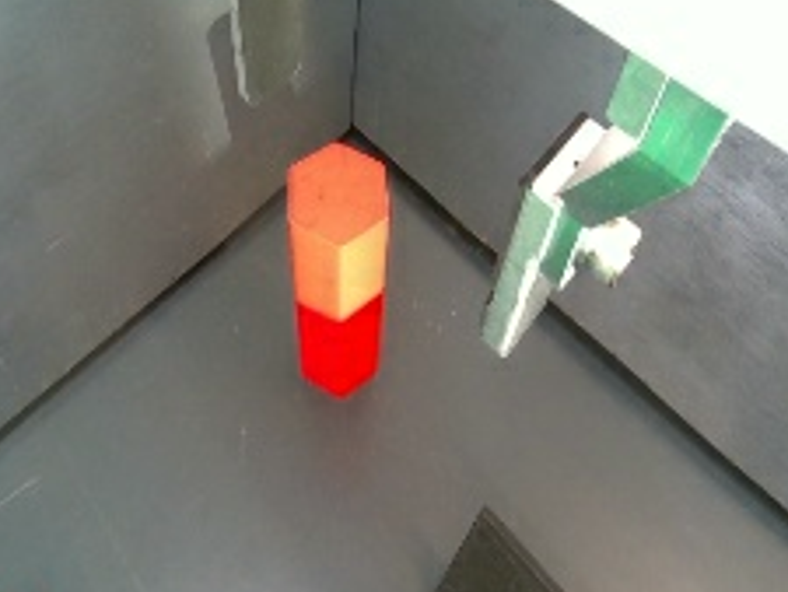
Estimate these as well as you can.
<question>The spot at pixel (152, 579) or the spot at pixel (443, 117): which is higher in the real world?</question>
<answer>spot at pixel (443, 117)</answer>
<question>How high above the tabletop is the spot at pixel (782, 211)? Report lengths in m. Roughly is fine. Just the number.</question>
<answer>0.08</answer>
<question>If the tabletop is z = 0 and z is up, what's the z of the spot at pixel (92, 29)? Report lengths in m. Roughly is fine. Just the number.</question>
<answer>0.10</answer>
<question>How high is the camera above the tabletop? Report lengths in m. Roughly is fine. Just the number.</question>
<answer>0.28</answer>
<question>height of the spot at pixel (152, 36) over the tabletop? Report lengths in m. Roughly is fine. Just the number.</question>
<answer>0.09</answer>
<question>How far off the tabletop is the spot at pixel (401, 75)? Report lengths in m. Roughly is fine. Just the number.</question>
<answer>0.04</answer>
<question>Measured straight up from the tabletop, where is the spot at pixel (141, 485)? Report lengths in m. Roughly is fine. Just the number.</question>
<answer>0.00</answer>
